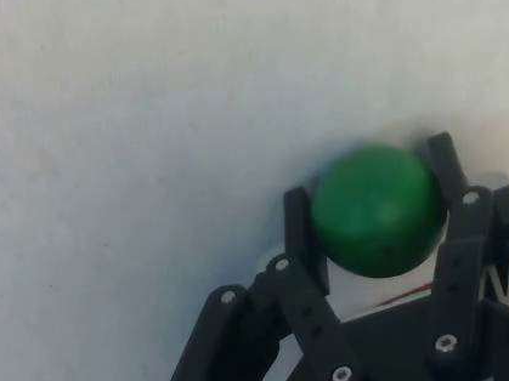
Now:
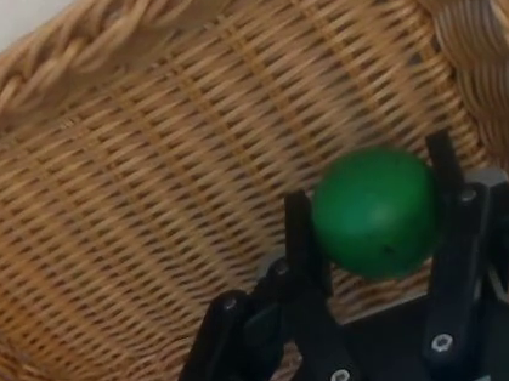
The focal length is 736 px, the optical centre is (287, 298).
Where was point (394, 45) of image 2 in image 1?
out of view
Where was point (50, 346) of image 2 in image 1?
out of view
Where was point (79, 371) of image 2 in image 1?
out of view
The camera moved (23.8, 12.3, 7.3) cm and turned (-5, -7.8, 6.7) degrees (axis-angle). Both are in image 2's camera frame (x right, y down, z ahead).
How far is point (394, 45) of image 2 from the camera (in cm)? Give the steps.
Same point in image 1: out of view, so can't triangulate
Depth by eye ≈ 26.8 cm
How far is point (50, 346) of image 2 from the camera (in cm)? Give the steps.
Same point in image 1: out of view, so can't triangulate
Depth by eye ≈ 36.2 cm
